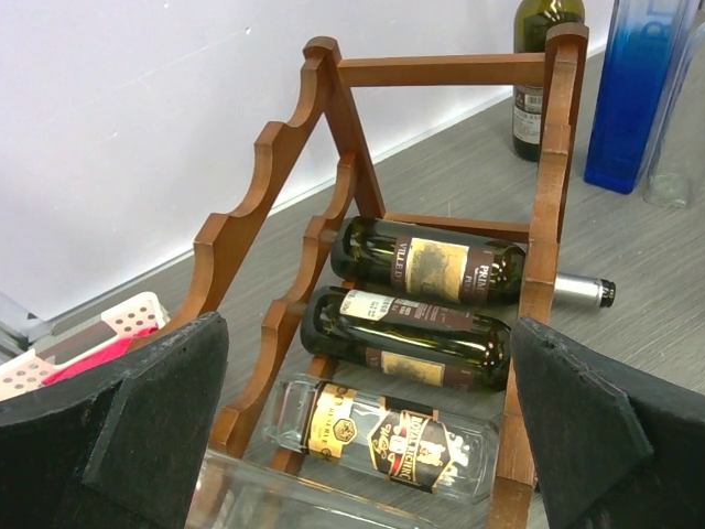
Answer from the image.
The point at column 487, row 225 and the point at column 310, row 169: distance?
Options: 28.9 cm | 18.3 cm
28.9 cm

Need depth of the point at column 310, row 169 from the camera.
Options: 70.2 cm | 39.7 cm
70.2 cm

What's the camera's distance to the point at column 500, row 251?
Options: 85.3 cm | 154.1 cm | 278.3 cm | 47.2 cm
47.2 cm

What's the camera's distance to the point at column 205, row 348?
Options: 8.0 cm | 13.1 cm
13.1 cm

